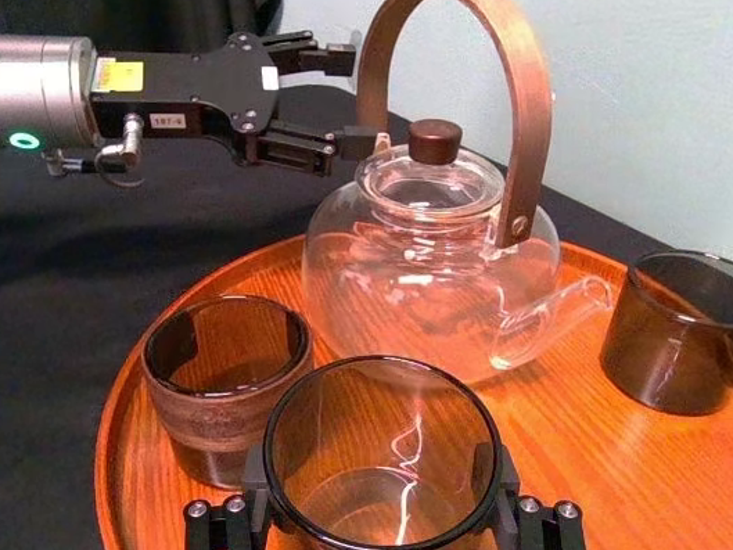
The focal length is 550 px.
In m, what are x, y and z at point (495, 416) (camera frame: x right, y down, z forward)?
(0.065, 0.072, 0.274)

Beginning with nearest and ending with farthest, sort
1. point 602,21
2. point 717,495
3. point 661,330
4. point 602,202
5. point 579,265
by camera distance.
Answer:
1. point 717,495
2. point 661,330
3. point 579,265
4. point 602,21
5. point 602,202

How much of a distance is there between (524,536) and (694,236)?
1.210 ft

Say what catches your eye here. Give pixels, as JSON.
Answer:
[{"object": "glass", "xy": [383, 442]}]

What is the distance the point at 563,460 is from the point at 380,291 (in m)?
0.117

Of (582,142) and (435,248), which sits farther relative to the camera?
(582,142)

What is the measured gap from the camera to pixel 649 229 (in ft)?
1.511

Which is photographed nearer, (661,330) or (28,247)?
(661,330)

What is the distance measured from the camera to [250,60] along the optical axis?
12.49 inches

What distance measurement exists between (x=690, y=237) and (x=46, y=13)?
958mm

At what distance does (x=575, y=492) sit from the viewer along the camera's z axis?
0.237m

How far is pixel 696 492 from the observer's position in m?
0.237

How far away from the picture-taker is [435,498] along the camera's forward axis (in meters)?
0.194

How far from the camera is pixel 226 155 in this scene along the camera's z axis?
1.893 ft

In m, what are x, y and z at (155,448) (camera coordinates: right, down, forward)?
(-0.099, 0.081, 0.250)

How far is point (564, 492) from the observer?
237mm

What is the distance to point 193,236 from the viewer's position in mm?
432

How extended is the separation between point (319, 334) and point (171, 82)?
157 millimetres
